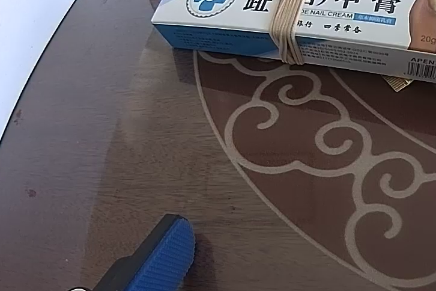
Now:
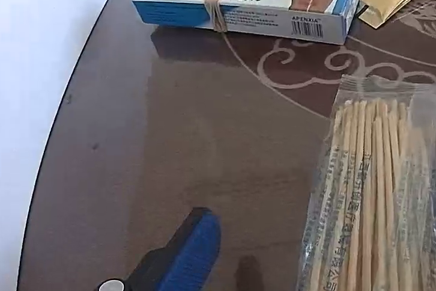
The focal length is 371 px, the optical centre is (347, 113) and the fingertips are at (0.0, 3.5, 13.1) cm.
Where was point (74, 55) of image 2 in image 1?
[34, 56]
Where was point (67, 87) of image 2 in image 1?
[19, 100]
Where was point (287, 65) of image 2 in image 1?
[265, 133]
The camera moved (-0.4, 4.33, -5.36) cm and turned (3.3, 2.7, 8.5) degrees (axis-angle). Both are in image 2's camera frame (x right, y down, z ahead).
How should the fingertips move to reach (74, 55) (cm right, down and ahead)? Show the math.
In image 1: (34, 56)
Lens distortion: too large to triangulate
Depth by eye ≈ 20.3 cm
Right of the camera ≈ -18.9 cm
Down from the camera ≈ -4.0 cm
Offset = (right, down, depth) - fingertips = (-18.9, -4.0, 20.3) - (0.0, 3.5, 13.1) = (-18.9, -7.5, 7.2) cm
Between the fingers? no
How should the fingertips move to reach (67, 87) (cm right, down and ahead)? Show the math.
In image 1: (19, 100)
Lens distortion: too large to triangulate
Depth by eye ≈ 18.9 cm
Right of the camera ≈ -18.0 cm
Down from the camera ≈ -1.6 cm
Offset = (right, down, depth) - fingertips = (-18.0, -1.6, 18.9) - (0.0, 3.5, 13.1) = (-18.0, -5.1, 5.8) cm
Between the fingers? no
